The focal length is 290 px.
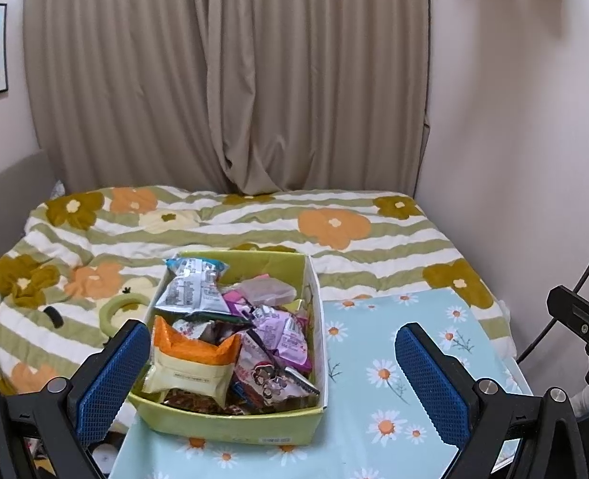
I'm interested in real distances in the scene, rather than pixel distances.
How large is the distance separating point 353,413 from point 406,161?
4.787 feet

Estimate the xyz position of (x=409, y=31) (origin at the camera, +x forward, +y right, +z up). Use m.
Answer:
(1.172, 0.631, 1.090)

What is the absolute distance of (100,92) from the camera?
110.1 cm

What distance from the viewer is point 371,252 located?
106.7cm

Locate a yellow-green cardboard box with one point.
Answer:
(227, 425)

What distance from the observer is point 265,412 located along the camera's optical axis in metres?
0.33

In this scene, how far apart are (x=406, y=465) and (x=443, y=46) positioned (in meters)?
1.64

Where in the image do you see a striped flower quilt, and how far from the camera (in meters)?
(321, 234), 1.132 meters

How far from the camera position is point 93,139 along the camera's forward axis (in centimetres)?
120.9

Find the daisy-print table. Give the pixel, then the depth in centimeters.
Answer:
(392, 401), 40.4 centimeters

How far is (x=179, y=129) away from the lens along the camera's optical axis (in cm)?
132.2

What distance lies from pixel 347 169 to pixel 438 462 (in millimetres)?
1487

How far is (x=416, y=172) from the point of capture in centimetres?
155.6

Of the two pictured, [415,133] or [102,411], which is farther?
[415,133]

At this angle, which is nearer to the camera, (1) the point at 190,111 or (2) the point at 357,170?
(1) the point at 190,111

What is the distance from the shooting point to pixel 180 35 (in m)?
1.06

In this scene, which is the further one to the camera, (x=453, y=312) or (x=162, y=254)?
(x=162, y=254)

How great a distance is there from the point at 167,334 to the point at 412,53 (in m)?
1.63

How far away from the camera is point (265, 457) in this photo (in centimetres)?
32.7

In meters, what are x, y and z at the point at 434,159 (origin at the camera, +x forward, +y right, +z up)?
(1.389, 0.746, 0.421)

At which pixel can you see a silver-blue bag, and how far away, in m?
(191, 289), 0.405 m

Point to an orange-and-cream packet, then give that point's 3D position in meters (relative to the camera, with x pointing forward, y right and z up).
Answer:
(191, 358), at (0.305, -0.118, -0.139)
